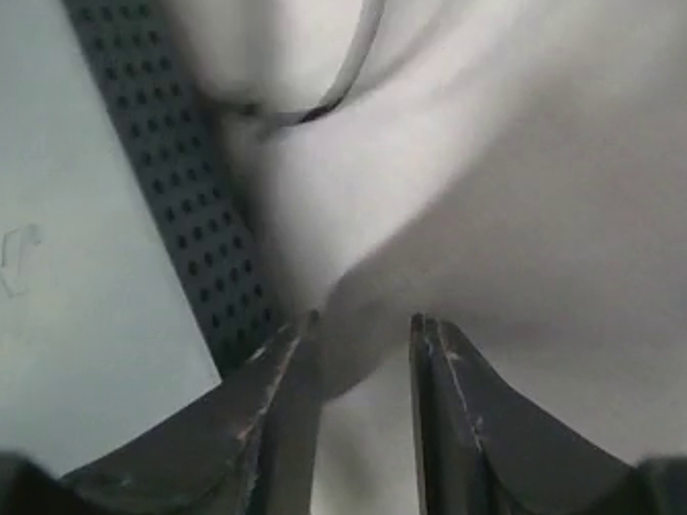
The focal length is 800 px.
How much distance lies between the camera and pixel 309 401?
0.136 meters

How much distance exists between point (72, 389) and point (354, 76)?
0.077 metres

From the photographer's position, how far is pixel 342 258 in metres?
0.156

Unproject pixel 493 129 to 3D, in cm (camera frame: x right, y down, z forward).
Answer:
(2.6, -2.2, 13.7)

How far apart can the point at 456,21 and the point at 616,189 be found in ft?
0.128

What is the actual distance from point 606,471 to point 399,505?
9.8 centimetres

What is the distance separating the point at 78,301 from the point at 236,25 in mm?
58

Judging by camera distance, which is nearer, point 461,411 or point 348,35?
point 461,411

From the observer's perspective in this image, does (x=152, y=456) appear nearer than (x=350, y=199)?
Yes

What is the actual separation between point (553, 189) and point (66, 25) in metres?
0.084

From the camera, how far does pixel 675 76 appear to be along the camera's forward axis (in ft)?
0.407

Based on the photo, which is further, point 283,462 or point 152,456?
point 283,462

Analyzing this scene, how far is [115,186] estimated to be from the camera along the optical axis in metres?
0.133

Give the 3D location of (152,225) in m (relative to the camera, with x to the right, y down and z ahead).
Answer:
(-0.031, -0.005, 0.132)

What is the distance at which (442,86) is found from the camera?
138 millimetres

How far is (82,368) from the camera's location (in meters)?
0.146

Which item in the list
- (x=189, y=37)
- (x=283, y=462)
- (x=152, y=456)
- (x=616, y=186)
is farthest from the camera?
(x=189, y=37)

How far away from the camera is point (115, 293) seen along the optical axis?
0.139m

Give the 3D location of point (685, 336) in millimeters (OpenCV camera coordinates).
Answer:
(59, 14, 136)

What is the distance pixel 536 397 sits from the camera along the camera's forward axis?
0.150m

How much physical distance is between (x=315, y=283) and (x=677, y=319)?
0.223 feet

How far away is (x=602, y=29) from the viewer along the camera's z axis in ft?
0.413

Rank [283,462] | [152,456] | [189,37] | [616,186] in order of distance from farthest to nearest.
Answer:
[189,37] > [616,186] > [283,462] > [152,456]
